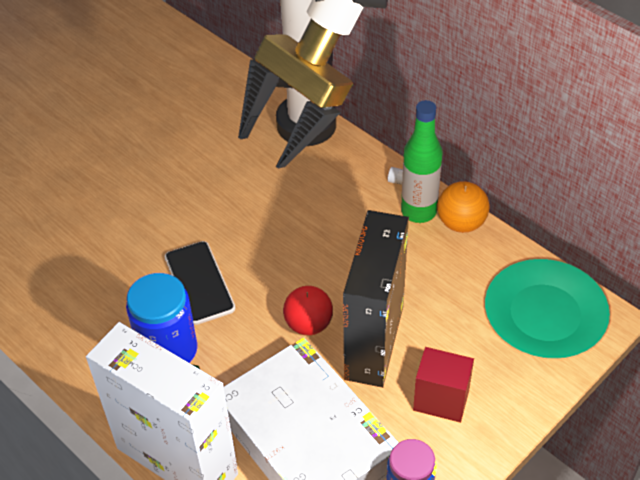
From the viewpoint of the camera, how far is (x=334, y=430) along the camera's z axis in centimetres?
145.7

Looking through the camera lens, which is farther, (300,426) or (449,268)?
(449,268)

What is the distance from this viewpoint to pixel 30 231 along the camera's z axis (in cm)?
177.7

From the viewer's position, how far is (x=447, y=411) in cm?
151.6

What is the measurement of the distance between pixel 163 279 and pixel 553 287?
1.970ft

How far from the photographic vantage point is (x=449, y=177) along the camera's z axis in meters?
2.149

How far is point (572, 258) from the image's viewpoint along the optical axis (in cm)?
201.7

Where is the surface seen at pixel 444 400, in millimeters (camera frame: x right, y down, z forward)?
(172, 222, 1497)

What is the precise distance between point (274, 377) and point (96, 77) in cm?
78.8

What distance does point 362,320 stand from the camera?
1.452 metres

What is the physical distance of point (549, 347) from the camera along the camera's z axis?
159.4 centimetres

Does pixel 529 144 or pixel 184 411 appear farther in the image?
pixel 529 144

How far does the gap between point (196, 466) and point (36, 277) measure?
1.664 feet

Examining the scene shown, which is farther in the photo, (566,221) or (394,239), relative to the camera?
(566,221)

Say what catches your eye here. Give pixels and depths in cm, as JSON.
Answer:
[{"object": "plate", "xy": [547, 308], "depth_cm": 164.7}, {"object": "bottle", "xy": [422, 167], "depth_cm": 166.6}]

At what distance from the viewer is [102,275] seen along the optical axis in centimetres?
171.4

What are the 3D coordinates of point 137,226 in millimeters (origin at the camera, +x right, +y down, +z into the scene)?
(-300, -22, 1778)

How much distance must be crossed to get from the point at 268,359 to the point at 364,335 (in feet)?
0.493
